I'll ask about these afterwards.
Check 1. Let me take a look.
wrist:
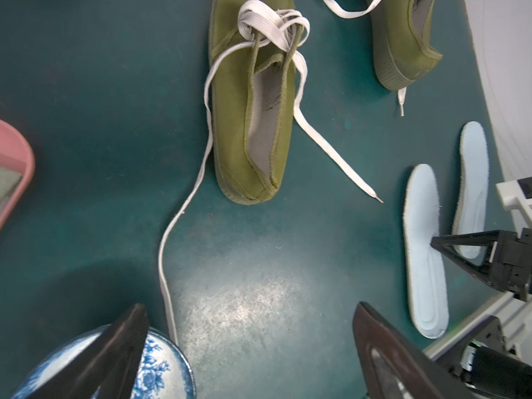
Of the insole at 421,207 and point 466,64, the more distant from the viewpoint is point 466,64.
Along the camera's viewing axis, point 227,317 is 235 mm out.
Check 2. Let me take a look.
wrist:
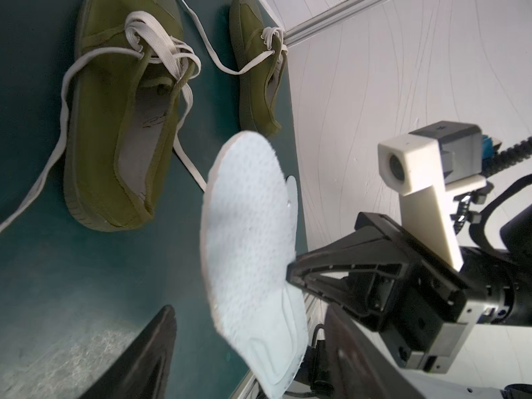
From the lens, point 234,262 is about 117 mm away.
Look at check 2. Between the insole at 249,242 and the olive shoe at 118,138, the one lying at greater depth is the olive shoe.
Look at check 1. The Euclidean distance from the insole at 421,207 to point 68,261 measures 462 mm.
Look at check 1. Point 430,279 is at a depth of 371 mm.
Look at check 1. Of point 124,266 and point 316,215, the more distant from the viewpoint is point 316,215.
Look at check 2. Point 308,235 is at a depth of 735 mm.
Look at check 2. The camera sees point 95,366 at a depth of 182 mm.
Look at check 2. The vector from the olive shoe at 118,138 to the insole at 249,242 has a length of 132 mm.
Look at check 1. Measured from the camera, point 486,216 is 466 mm away.
